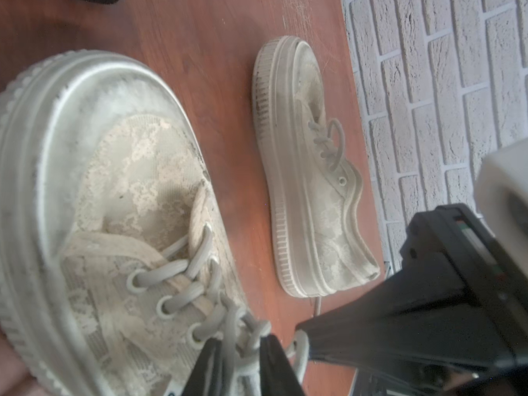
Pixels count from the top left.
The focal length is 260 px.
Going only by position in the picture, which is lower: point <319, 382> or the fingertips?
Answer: point <319, 382>
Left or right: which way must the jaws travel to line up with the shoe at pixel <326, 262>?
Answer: right
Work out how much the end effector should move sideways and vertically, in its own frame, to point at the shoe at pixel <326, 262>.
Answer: right by 7.5 centimetres, down by 7.1 centimetres
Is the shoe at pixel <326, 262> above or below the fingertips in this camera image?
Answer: above
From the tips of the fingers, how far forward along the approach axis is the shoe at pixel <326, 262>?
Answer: 12.6 centimetres
